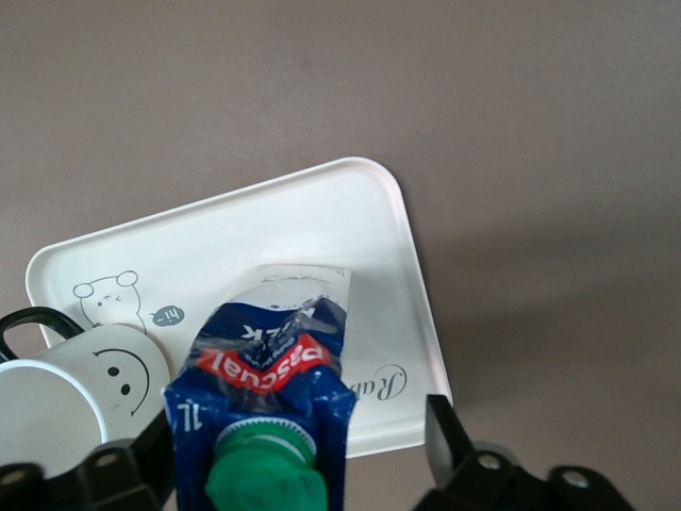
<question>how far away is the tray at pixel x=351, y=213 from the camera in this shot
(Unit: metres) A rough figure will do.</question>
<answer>Its depth is about 0.30 m.</answer>
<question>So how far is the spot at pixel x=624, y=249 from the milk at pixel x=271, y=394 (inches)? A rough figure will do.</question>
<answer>11 in or so.</answer>
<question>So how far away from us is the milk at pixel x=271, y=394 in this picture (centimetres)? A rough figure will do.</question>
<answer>Somewhere near 11 cm.</answer>
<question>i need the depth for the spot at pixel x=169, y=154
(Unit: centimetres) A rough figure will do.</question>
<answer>About 31 cm.</answer>
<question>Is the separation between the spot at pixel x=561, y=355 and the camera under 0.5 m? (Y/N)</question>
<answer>Y</answer>
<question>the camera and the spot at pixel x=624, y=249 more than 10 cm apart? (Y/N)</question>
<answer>Y</answer>
